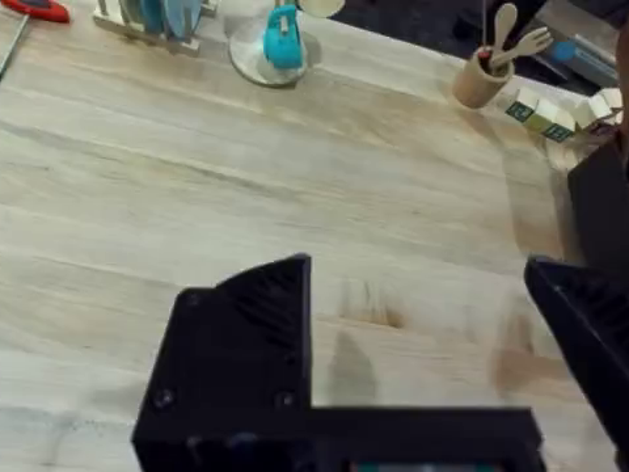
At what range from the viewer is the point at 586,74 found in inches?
79.76

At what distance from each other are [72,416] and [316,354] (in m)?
0.239

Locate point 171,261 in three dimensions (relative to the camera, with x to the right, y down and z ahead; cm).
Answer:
(-15.2, 2.7, 50.6)

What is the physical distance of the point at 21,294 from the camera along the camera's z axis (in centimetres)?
46.4

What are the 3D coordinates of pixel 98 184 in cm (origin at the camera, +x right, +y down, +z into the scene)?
(-23.4, -5.6, 51.8)

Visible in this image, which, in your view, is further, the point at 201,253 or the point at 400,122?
the point at 400,122

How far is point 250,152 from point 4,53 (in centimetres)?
30.2

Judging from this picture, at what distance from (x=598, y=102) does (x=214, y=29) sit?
20.49 inches

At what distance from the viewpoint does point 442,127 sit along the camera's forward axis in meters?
0.647

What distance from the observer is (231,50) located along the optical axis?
0.611m

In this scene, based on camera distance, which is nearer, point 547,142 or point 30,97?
point 30,97

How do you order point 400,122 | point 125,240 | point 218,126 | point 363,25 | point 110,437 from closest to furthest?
1. point 110,437
2. point 125,240
3. point 218,126
4. point 400,122
5. point 363,25

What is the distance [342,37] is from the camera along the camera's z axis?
665mm

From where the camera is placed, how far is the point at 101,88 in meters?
0.558

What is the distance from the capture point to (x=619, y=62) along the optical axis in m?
0.502

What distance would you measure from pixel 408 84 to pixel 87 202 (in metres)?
0.437

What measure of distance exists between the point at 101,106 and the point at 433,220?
0.416 meters

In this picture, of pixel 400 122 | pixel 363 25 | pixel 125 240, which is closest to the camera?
pixel 125 240

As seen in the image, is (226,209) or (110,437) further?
(226,209)

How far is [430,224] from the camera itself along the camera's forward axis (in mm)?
590

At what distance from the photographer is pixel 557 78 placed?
198.8 cm

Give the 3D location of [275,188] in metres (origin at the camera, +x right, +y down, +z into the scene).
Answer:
(-0.045, -0.056, 0.562)

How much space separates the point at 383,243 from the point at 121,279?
293 mm
